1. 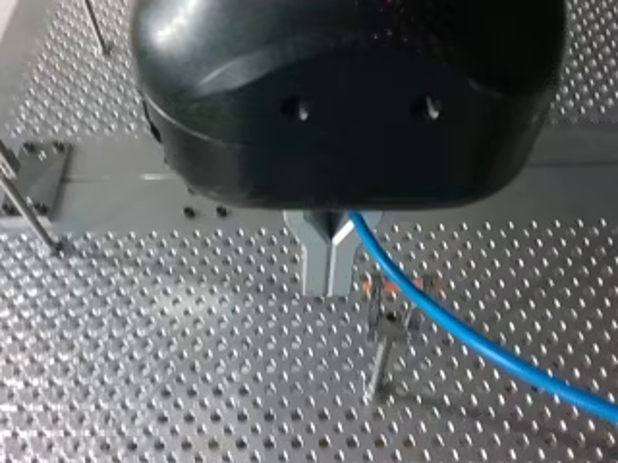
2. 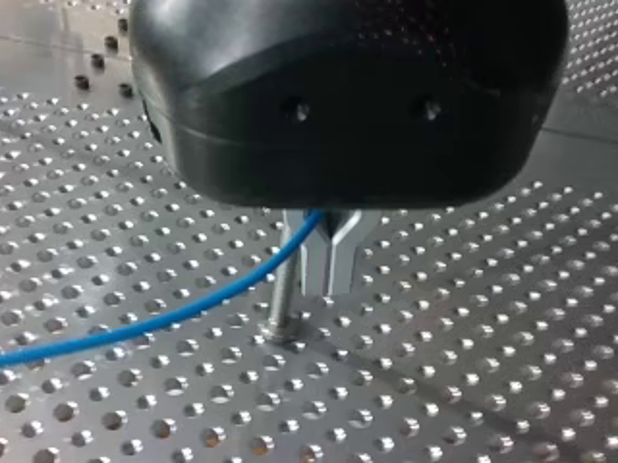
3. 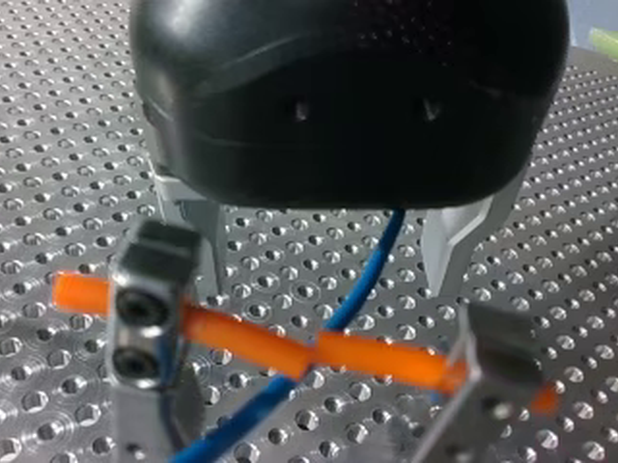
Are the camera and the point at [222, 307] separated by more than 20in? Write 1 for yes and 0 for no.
0
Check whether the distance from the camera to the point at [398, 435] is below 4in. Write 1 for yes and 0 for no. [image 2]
0
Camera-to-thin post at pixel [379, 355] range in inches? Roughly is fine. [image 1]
15in
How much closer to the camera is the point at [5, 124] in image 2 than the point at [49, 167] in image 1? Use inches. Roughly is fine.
8in
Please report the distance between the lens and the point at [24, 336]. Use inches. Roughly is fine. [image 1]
19in
